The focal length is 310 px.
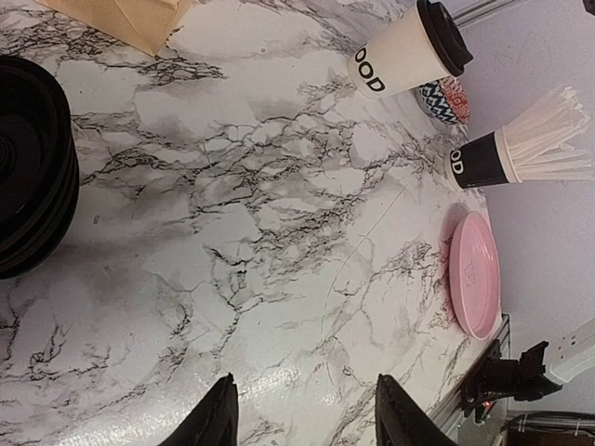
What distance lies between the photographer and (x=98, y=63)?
156 mm

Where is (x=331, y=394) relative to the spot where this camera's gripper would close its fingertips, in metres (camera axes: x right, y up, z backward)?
(0.022, -0.086, -0.145)

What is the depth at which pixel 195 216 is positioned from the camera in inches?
7.50

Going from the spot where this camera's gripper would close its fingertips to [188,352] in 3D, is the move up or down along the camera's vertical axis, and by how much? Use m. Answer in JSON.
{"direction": "down", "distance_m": 0.022}

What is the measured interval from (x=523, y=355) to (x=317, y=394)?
41.4 cm

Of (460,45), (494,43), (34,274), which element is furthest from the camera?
(494,43)

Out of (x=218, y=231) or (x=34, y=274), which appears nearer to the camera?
(x=34, y=274)

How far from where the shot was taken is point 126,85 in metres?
0.169

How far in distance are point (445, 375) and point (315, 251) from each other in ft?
0.939

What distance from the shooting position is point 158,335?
0.534ft

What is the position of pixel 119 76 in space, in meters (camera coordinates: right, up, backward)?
(-0.121, 0.100, -0.165)

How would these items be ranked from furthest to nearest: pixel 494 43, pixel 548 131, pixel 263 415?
1. pixel 494 43
2. pixel 548 131
3. pixel 263 415

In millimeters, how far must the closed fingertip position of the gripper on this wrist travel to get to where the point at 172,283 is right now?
115

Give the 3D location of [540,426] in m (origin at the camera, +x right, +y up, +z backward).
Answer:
(0.580, -0.481, -0.509)

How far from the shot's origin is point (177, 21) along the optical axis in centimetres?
19.3

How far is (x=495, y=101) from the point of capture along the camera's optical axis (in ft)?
1.939

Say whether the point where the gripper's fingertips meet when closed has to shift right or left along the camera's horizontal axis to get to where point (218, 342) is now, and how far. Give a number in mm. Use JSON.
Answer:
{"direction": "left", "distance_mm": 55}

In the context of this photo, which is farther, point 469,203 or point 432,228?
point 469,203

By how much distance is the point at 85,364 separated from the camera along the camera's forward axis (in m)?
0.132

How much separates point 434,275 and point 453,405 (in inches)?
8.29

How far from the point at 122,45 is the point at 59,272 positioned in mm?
155

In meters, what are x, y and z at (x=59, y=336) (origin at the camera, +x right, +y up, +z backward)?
(-0.130, -0.057, -0.126)

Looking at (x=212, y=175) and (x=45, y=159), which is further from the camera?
(x=212, y=175)

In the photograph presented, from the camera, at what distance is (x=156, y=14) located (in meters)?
0.145

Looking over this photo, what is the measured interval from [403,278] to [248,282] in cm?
18.7

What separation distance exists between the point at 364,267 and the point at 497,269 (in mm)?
353

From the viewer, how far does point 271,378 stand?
0.675 feet
